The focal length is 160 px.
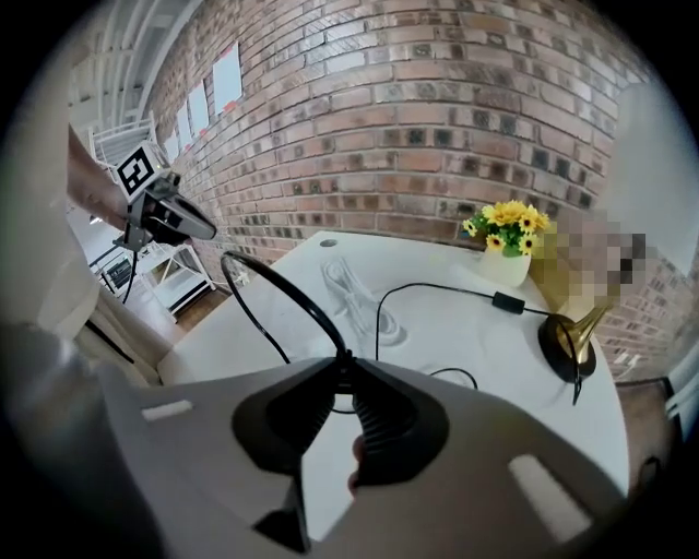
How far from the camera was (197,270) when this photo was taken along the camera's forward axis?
1.57 m

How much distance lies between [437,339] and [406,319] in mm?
55

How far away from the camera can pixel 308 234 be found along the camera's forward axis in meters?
0.64

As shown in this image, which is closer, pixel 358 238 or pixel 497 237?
pixel 497 237

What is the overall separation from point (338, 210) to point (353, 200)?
6.7 cm

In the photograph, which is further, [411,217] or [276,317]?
[411,217]

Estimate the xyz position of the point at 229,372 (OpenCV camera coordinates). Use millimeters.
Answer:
(-169, 135, 184)

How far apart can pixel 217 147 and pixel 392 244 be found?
938 mm

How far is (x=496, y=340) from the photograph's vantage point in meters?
0.19

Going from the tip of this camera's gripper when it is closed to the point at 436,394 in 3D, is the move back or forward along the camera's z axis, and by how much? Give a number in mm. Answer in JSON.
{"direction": "back", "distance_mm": 53}

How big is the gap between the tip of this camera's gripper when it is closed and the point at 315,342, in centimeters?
12.8

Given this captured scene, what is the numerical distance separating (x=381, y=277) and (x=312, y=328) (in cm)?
17.5

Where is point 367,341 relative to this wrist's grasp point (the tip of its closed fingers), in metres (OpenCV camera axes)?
(0.033, 0.036, 0.113)

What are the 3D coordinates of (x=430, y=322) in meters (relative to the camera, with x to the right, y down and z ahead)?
(0.128, 0.071, 0.237)

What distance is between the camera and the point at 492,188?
30.9cm

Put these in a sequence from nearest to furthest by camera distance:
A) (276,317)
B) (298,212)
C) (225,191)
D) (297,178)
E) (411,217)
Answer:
1. (276,317)
2. (411,217)
3. (297,178)
4. (298,212)
5. (225,191)

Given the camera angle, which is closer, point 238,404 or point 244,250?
point 238,404

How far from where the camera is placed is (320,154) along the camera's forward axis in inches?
17.23

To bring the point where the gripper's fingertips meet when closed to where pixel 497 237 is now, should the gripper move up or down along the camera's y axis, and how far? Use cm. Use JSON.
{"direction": "up", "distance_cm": 12.6}

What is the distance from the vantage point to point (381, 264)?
1.250 feet

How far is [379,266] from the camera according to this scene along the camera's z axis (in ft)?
1.23

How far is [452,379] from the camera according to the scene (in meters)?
0.16

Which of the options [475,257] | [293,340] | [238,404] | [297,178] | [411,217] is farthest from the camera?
[297,178]

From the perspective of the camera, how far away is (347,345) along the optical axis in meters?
0.22

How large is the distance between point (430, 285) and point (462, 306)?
0.07 meters

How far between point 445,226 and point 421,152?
8.38 inches

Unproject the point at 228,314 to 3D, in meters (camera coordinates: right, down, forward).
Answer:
(-0.235, 0.073, 0.276)
